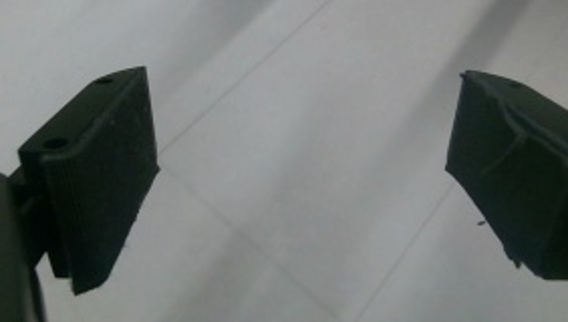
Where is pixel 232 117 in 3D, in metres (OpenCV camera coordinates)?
(-0.021, -0.017, 0.174)

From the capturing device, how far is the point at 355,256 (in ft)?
0.500

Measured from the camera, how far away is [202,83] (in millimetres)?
181

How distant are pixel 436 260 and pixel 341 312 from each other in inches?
1.48

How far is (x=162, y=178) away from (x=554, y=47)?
178 millimetres

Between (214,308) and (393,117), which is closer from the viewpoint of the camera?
(214,308)

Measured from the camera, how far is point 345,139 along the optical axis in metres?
0.171

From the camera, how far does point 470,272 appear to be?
0.496 ft

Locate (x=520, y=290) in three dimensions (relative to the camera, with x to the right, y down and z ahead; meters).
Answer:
(0.079, 0.043, 0.149)

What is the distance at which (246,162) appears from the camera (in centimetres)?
16.6

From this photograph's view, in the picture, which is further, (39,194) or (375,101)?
(375,101)

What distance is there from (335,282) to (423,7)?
134 millimetres

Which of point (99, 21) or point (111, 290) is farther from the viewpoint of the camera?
point (99, 21)

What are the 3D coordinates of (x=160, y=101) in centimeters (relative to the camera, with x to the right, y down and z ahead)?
(-5.1, -2.4, 17.7)

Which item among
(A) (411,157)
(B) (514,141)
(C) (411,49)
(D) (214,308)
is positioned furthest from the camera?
(C) (411,49)

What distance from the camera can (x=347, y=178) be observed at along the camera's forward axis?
16.5 centimetres

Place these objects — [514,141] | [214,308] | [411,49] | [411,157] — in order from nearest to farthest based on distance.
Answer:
[514,141]
[214,308]
[411,157]
[411,49]

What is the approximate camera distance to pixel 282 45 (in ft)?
0.625

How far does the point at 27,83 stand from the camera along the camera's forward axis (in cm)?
17.9

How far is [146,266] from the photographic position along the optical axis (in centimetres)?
14.9

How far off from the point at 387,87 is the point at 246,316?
10.6cm

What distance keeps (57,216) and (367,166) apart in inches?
4.70

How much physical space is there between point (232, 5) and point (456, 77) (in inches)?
4.12
